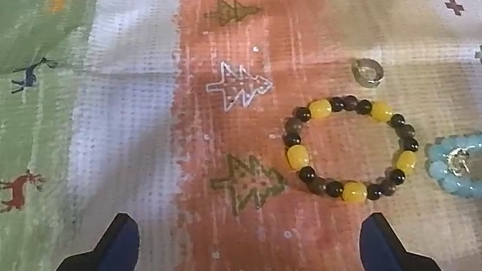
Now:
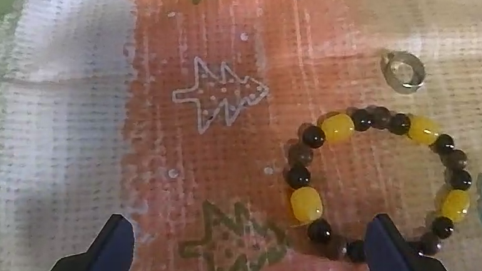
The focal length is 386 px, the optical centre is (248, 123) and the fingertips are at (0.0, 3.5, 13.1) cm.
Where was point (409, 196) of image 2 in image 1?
[372, 155]
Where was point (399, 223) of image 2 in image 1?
[364, 172]
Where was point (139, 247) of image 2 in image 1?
[182, 183]
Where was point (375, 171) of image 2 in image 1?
[346, 138]
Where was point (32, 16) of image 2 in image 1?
[100, 29]
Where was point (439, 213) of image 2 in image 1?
[394, 167]
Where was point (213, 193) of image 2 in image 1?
[234, 148]
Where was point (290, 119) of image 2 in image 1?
[287, 103]
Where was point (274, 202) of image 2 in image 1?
[276, 155]
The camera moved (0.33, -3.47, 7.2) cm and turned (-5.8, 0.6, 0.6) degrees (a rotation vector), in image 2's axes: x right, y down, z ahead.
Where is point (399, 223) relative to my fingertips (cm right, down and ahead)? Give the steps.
Match in image 1: (364, 172)
Lens distortion: large, but it mostly cancels out here
Without the rotation = (364, 172) rotated by (5.8, -0.6, -0.6) degrees = (359, 131)
Parallax in y = 131 − 223 = -92 px
Pixels from centre = 131 − 123 = 8 px
Depth = (focal length × move down − pixels from centre × move ahead) ÷ parallax = (386 × (-3.47) − 8 × 7.2) ÷ (-92) = (-1339.42 − 57.6) ÷ (-92) = -1397.02 ÷ (-92) = 15.2 cm
Right of the camera ≈ 6.4 cm
Down from the camera ≈ 4.2 cm
Offset = (right, down, depth) − fingertips = (6.4, 4.2, 15.2) − (0.0, 3.5, 13.1) = (6.4, 0.7, 2.1) cm
Between the fingers? no
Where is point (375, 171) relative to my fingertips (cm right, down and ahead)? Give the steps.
Match in image 1: (346, 138)
Lens distortion: small
Without the rotation = (346, 138) rotated by (5.8, -0.6, -0.6) degrees = (342, 98)
Parallax in y = 98 − 171 = -73 px
Pixels from centre = 98 − 123 = -25 px
Depth = (focal length × move down − pixels from centre × move ahead) ÷ parallax = (386 × (-3.47) − (-25) × 7.2) ÷ (-73) = (-1339.42 − (-180)) ÷ (-73) = -1159.42 ÷ (-73) = 15.9 cm
Right of the camera ≈ 5.5 cm
Down from the camera ≈ 2.0 cm
Offset = (right, down, depth) − fingertips = (5.5, 2.0, 15.9) − (0.0, 3.5, 13.1) = (5.5, -1.5, 2.8) cm
Between the fingers? no
